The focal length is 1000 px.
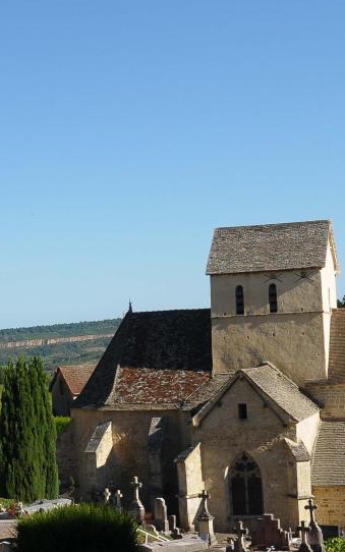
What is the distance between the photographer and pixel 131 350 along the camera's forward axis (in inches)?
1516

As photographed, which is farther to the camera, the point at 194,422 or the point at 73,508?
the point at 194,422

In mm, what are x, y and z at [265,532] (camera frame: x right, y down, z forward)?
(2901, 8032, 30709)

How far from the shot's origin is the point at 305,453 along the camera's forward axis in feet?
107

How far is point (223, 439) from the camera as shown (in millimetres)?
33988

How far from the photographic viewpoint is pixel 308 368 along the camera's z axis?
36.2 m

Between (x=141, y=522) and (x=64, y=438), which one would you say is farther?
(x=64, y=438)

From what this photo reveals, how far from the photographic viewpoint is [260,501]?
3364cm

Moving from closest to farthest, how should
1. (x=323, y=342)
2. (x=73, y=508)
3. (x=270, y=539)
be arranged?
(x=73, y=508) → (x=270, y=539) → (x=323, y=342)

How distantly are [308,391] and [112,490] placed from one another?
807 centimetres

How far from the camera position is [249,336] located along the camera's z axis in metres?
36.7

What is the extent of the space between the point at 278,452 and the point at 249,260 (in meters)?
7.80

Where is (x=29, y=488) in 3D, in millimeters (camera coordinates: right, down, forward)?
(-5431, 8006, 37398)

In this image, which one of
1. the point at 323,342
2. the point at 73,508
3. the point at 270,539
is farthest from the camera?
the point at 323,342

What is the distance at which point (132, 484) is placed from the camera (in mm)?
33866

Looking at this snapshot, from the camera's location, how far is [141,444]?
3642 centimetres

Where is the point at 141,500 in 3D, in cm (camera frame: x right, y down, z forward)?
(-112, 814, 3577)

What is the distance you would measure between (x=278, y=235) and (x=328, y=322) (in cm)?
383

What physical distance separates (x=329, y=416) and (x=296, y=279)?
5.14m

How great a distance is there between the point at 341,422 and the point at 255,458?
4032 millimetres

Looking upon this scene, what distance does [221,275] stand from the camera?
3727 cm

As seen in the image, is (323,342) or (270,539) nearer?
(270,539)

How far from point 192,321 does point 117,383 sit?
4011 millimetres
